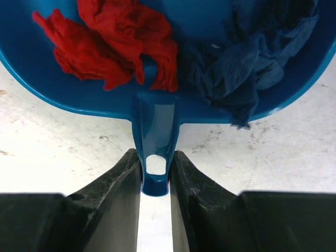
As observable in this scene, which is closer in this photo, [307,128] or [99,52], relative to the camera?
[99,52]

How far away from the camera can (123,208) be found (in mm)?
79

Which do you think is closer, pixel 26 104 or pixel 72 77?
pixel 72 77

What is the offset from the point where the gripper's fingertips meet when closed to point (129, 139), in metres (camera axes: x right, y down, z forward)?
(-0.017, -0.009, 0.002)

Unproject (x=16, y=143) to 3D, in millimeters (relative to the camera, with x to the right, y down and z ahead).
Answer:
(-107, 12, 155)

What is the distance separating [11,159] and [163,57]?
152 millimetres

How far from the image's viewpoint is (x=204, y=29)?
0.313ft

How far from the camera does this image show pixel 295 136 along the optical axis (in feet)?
0.488

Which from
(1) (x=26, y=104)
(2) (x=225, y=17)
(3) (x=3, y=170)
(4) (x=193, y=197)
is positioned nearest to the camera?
(4) (x=193, y=197)

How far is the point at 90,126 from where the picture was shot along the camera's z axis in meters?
0.142

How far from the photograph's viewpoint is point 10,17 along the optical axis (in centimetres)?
8.3

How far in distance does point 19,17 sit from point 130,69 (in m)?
0.047

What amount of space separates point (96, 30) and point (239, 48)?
0.056m

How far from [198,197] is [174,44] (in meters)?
0.061

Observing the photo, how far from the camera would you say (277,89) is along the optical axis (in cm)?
8.8

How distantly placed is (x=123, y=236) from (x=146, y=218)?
196mm

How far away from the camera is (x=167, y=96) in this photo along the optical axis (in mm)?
105

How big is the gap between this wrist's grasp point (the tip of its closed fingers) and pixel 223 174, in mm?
68

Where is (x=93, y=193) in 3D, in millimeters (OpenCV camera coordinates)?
(-25, 23, 75)

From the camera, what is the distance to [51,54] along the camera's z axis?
0.323 ft

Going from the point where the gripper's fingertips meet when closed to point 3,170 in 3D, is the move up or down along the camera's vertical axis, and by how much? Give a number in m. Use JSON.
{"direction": "down", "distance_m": 0.020}

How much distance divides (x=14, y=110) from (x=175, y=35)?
0.341 feet

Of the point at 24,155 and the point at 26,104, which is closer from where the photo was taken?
the point at 26,104

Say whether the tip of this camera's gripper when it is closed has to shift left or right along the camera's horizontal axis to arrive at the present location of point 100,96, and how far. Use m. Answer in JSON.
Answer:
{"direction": "left", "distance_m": 0.022}

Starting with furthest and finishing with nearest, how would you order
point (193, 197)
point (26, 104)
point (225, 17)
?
point (26, 104), point (225, 17), point (193, 197)

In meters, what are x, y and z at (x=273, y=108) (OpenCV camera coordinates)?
(0.039, -0.007, 0.086)

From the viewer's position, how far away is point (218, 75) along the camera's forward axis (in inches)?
3.50
